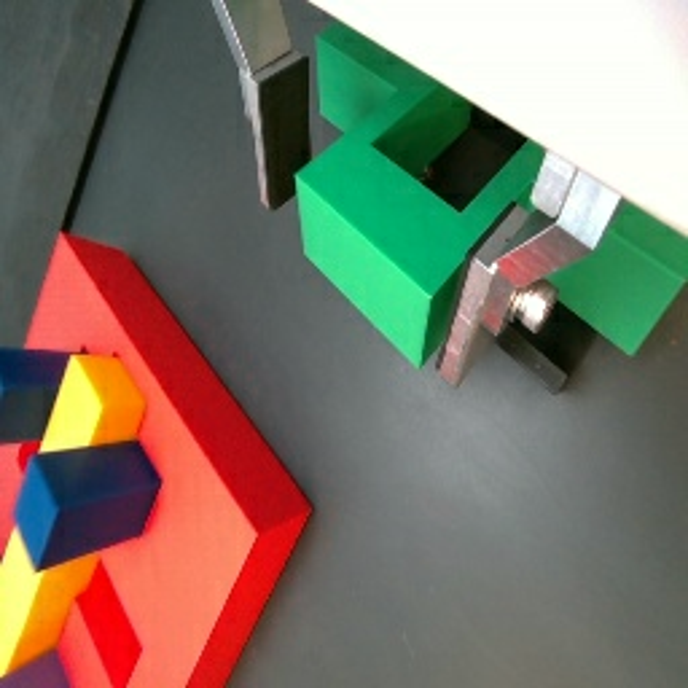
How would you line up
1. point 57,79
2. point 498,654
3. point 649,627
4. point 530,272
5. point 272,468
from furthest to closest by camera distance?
point 57,79 → point 272,468 → point 498,654 → point 649,627 → point 530,272

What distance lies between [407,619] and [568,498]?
9.3 cm

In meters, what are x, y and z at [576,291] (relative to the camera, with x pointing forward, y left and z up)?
(0.152, -0.087, 0.015)

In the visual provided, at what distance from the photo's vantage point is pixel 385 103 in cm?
16.7

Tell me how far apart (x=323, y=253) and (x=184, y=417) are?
121mm

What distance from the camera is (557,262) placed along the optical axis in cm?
9.9

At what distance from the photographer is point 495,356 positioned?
0.670 ft

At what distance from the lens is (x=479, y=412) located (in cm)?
20.7

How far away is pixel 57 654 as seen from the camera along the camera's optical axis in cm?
28.3

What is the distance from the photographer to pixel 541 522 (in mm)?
191

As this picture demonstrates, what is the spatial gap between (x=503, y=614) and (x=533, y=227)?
6.02 inches

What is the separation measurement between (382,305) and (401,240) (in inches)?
0.78

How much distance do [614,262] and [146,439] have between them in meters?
0.24

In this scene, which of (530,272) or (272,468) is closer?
(530,272)

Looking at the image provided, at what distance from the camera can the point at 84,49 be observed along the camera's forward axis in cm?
35.2

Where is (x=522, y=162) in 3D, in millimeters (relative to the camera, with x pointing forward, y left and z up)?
(150, -67, 50)

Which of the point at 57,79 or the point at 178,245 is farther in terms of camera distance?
the point at 57,79

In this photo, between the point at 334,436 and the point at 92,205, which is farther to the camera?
the point at 92,205

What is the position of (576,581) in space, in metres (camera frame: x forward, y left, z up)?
(0.183, -0.106, -0.077)

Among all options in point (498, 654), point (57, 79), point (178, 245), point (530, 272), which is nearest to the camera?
point (530, 272)

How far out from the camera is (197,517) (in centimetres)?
22.3

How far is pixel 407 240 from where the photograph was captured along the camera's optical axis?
135mm

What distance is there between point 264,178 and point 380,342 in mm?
100
